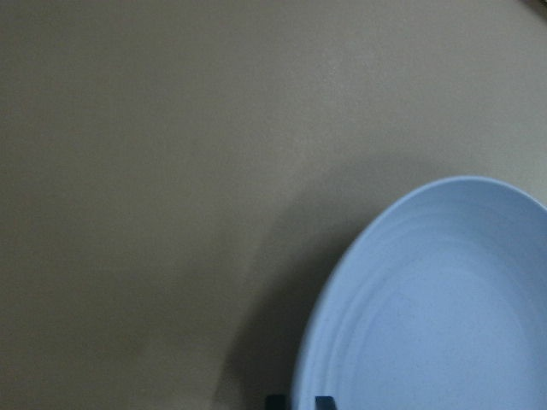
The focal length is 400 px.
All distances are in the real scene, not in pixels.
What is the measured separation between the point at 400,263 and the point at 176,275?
0.111 m

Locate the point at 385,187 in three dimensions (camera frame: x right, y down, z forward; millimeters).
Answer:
(62, -11, 220)

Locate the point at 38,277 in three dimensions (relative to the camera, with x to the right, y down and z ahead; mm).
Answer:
(-88, 26, 148)

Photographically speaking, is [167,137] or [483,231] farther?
[483,231]

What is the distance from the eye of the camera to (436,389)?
205 mm

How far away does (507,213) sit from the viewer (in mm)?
220

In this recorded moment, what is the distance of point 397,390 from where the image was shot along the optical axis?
19.5 centimetres

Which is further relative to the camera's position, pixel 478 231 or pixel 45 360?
pixel 478 231

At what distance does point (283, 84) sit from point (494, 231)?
0.144 m

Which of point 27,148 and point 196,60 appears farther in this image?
point 196,60

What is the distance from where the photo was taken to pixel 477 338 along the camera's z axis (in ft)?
0.729

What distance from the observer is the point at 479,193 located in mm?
208

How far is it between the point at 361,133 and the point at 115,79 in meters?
0.127

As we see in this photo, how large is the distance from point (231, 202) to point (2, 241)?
3.52 inches

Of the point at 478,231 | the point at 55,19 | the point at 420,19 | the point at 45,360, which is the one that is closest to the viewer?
the point at 45,360

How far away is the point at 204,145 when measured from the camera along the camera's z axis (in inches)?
7.19

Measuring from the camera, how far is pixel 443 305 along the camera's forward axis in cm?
21.5

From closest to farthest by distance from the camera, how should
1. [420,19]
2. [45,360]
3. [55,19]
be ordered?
[45,360], [55,19], [420,19]

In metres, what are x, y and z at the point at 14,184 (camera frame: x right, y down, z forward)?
(-0.098, -0.008, 0.150)

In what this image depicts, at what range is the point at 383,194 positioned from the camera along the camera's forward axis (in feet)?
0.716

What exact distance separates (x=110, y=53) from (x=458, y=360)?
231 mm

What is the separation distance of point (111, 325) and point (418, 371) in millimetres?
150

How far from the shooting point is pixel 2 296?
0.142 metres
